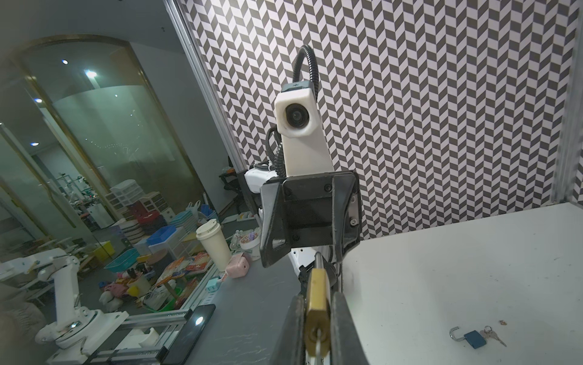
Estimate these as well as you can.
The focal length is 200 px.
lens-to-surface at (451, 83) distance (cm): 59
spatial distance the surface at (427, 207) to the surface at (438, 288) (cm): 31
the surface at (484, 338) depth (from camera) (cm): 39
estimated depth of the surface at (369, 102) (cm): 63
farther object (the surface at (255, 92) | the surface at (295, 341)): surface at (255, 92)
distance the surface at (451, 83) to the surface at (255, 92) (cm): 59
